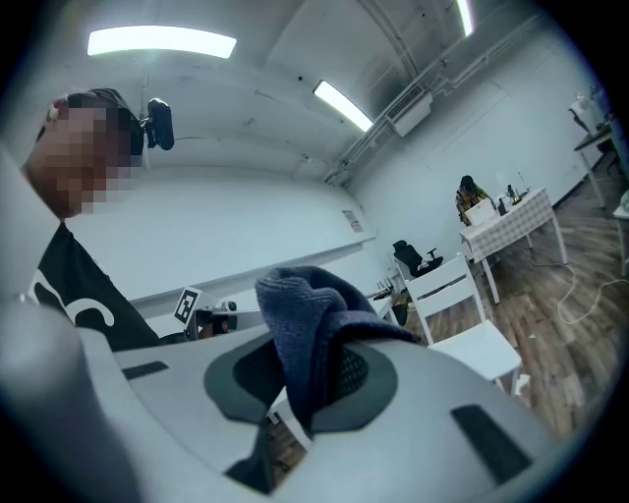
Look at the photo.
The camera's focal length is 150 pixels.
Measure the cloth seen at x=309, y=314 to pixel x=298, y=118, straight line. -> ~2.61 m
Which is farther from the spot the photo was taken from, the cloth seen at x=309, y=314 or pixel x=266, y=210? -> pixel x=266, y=210
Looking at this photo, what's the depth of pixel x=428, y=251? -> ~2.53 m
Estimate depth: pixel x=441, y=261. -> ~2.08 m
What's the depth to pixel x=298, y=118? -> ~1.76 m
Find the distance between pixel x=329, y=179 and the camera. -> ~3.14 m
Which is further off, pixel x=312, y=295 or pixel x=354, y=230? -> pixel x=354, y=230
